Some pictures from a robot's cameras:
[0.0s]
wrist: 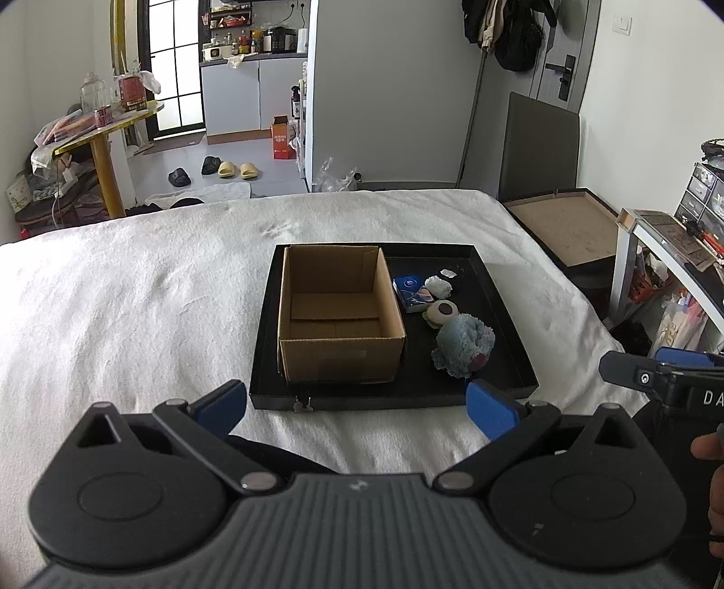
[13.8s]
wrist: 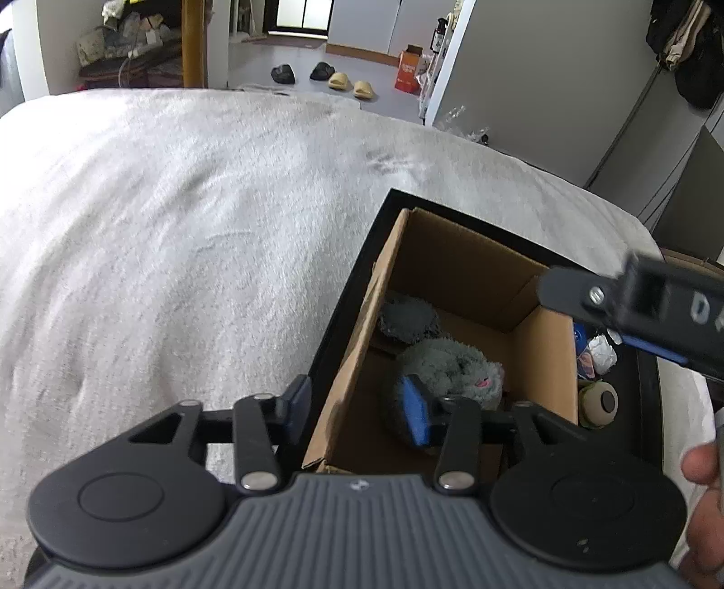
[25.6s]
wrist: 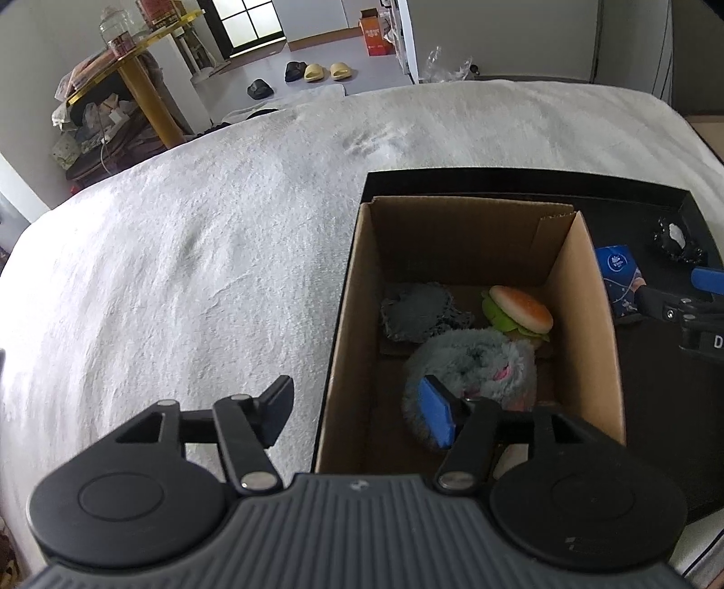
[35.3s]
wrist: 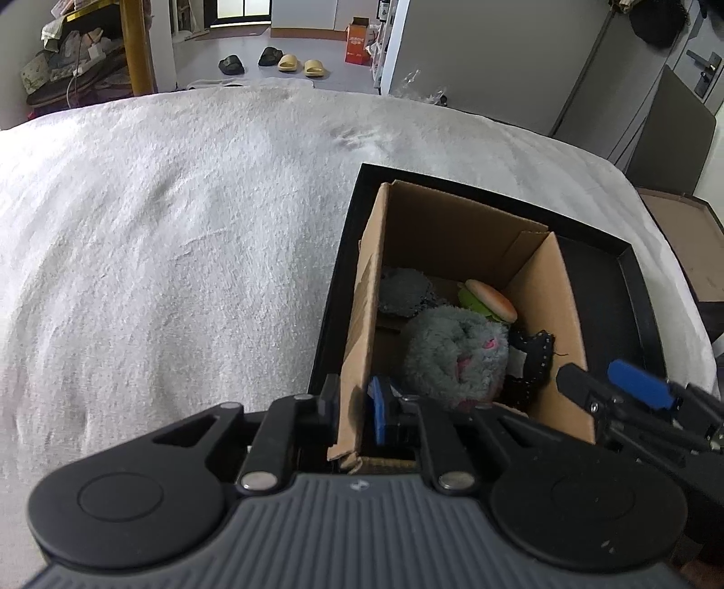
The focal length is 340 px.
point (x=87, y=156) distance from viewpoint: 37.6 cm
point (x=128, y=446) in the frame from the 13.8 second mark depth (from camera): 6.1 cm
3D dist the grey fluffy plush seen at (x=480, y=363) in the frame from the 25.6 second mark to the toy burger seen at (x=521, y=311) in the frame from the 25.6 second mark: 4.9 cm
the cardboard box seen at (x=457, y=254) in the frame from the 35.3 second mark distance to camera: 28.4 cm
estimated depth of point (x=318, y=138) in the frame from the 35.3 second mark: 44.0 cm
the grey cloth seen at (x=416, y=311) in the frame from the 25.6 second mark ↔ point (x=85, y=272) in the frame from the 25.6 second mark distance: 56.7 cm
